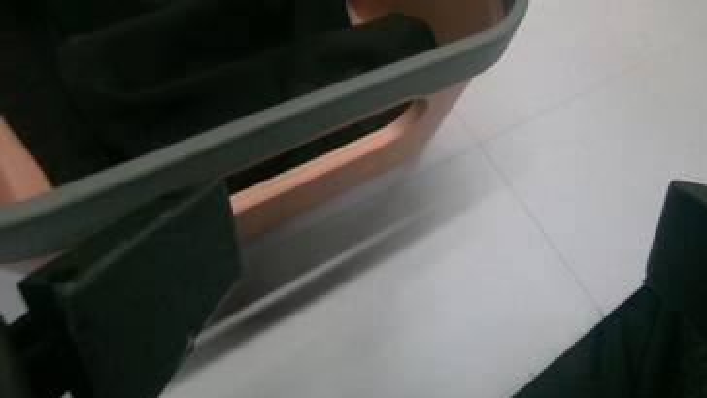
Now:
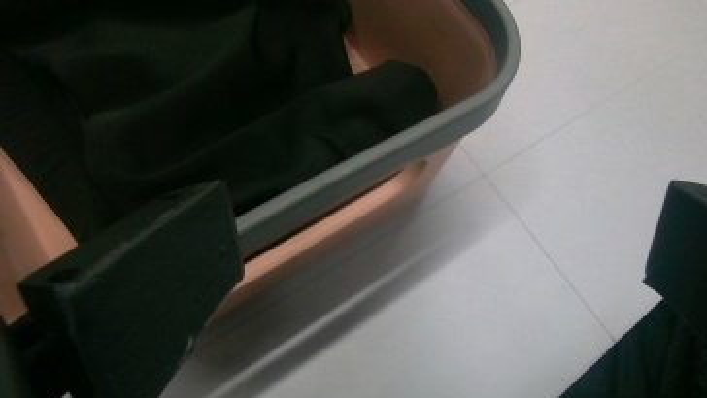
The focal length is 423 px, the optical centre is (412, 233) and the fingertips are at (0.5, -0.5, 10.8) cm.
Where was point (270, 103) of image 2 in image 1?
[265, 45]
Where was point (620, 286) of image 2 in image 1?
[610, 263]
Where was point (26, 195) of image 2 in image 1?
out of view
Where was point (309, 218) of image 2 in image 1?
[304, 139]
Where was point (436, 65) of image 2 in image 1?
[438, 19]
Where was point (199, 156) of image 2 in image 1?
[186, 81]
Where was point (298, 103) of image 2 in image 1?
[293, 47]
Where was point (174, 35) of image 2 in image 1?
out of view
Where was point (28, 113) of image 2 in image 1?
out of view
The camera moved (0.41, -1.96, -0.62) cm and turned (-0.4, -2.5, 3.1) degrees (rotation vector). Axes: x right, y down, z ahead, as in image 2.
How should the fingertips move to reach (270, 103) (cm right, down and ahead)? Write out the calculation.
Same point in image 1: (265, 45)
Lens distortion: small
Corrected for the turn = (265, 45) rotated by (0.4, 2.5, -3.1) degrees = (275, 52)
Parallax in y = 52 - 103 = -51 px
Pixels from centre = 52 - 233 = -181 px
Depth = (focal length * move down - pixels from centre * move ahead) / parallax = (423 * (-1.96) - (-181) * (-0.62)) / (-51) = (-829.08 - 112.22) / (-51) = -941.3 / (-51) = 18.5 cm
Right of the camera = (x - centre x) * depth / focal length = (270 - 412) * 18.5 / 423 = -6.2 cm
Down from the camera = (y - centre y) * depth / focal length = (103 - 233) * 18.5 / 423 = -5.7 cm
Offset = (right, down, depth) - fingertips = (-6.2, -5.7, 18.5) - (0.5, -0.5, 10.8) = (-6.7, -5.2, 7.7) cm
Would the fingertips close on that exact spot? no
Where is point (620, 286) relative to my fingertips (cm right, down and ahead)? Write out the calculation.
Same point in image 1: (610, 263)
Lens distortion: small
Corrected for the turn = (610, 263) rotated by (0.4, 2.5, -3.1) degrees = (634, 249)
Parallax in y = 249 - 286 = -37 px
Pixels from centre = 249 - 233 = 16 px
Depth = (focal length * move down - pixels from centre * move ahead) / parallax = (423 * (-1.96) - 16 * (-0.62)) / (-37) = (-829.08 - (-9.92)) / (-37) = -819.16 / (-37) = 22.1 cm
Right of the camera = (x - centre x) * depth / focal length = (620 - 412) * 22.1 / 423 = 10.9 cm
Down from the camera = (y - centre y) * depth / focal length = (286 - 233) * 22.1 / 423 = 2.8 cm
Offset = (right, down, depth) - fingertips = (10.9, 2.8, 22.1) - (0.5, -0.5, 10.8) = (10.4, 3.3, 11.3) cm
Would the fingertips close on that exact spot? no
